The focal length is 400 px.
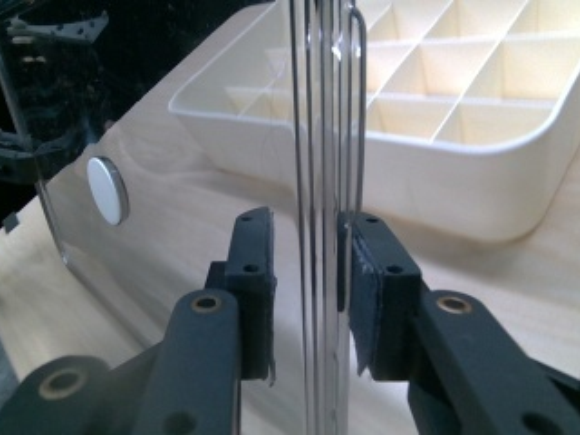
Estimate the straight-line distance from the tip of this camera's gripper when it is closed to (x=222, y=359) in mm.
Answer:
59

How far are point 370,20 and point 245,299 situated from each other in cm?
37.0

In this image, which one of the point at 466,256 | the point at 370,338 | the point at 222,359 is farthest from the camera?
the point at 466,256

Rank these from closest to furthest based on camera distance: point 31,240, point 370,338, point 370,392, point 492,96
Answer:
point 370,338 < point 370,392 < point 492,96 < point 31,240

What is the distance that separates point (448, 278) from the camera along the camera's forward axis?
8.64 inches

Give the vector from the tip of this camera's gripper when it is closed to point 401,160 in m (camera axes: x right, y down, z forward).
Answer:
(0.052, -0.035, 0.087)

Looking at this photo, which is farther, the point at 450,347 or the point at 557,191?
the point at 557,191

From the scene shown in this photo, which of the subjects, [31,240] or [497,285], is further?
[31,240]

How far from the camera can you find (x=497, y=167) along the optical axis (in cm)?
17.2

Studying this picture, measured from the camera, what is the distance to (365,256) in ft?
0.281

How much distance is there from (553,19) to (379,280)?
0.311 m

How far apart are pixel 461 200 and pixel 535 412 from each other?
16.4 cm

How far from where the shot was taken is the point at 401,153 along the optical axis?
195mm

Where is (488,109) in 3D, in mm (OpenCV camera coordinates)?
(112, -61, 226)

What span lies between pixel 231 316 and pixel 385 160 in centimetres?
16.0

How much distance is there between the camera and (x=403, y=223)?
0.832 ft

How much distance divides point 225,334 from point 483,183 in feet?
0.524

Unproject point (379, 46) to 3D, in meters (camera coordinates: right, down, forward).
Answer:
(0.071, -0.137, 0.317)

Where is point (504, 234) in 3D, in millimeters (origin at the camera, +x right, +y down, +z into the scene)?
(112, 9, 210)

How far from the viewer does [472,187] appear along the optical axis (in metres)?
0.189

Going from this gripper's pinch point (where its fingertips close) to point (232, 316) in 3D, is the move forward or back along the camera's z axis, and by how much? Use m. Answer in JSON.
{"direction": "back", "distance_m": 0.046}

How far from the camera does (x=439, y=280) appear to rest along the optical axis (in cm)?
22.1

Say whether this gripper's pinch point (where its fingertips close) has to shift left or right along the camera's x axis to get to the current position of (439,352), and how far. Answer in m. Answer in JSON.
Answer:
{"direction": "right", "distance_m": 0.020}

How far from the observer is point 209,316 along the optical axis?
6.6 cm

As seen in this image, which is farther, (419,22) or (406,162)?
(419,22)

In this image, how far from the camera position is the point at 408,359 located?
0.258 ft

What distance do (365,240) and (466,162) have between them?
0.110 m
